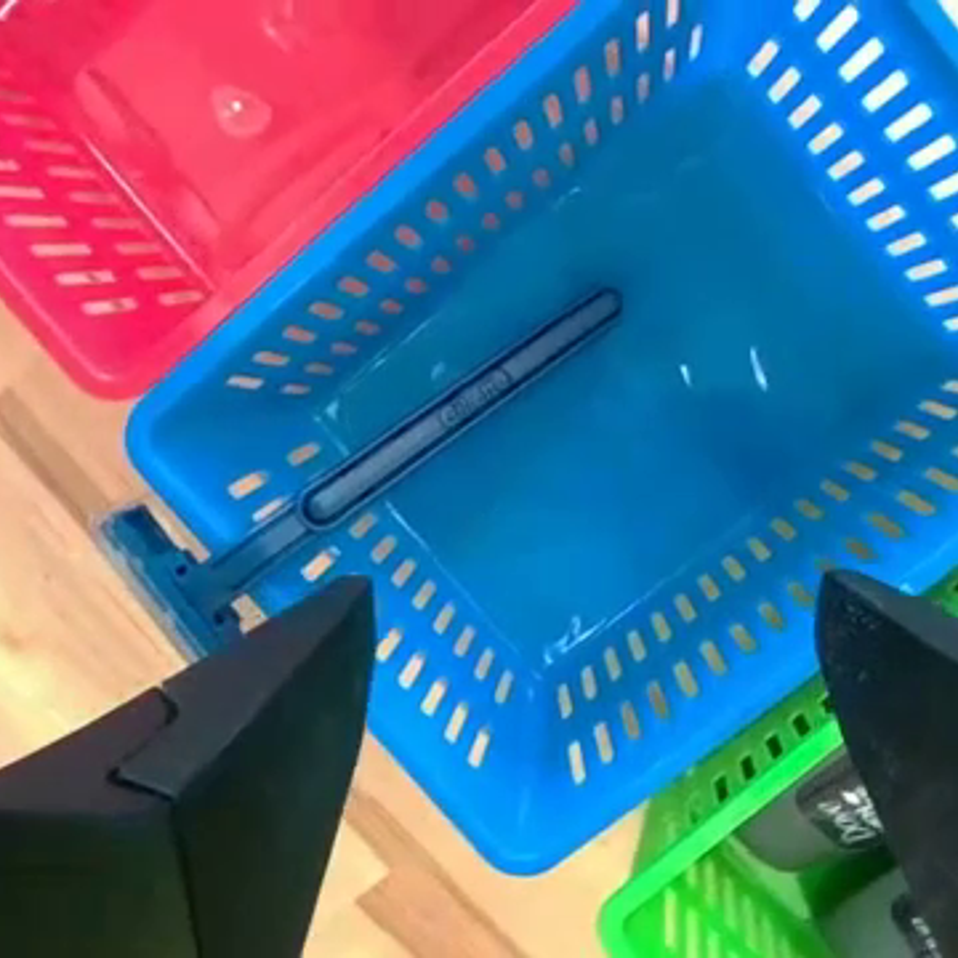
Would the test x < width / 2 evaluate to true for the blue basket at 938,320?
no
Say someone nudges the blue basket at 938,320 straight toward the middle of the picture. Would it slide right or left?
left
